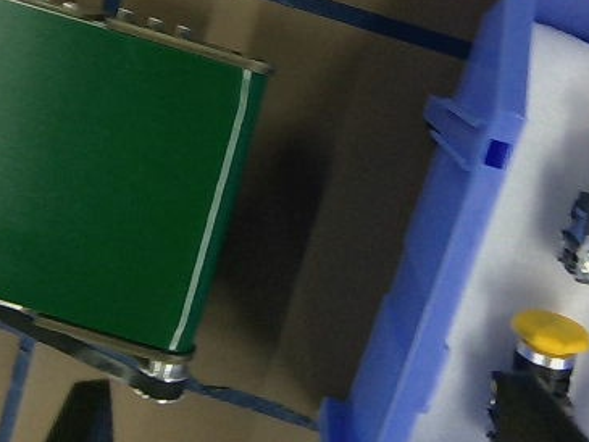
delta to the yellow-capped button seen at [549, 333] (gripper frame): Right by 14 centimetres; down by 7 centimetres; forward by 22 centimetres
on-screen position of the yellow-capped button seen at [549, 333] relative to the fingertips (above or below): Above
